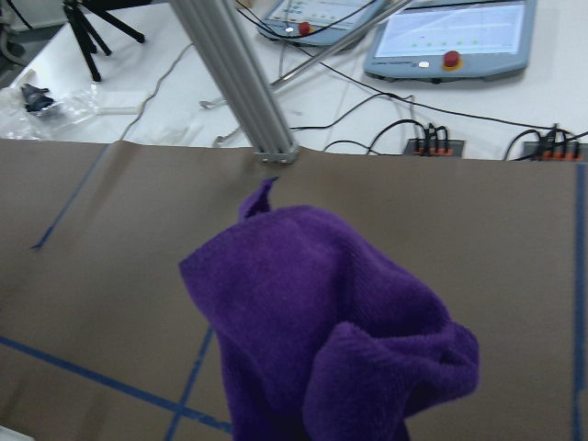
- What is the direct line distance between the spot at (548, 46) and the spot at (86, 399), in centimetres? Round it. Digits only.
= 92
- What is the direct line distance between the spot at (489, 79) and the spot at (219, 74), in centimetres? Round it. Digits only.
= 49
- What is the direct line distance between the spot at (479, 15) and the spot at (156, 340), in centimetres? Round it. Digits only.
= 82
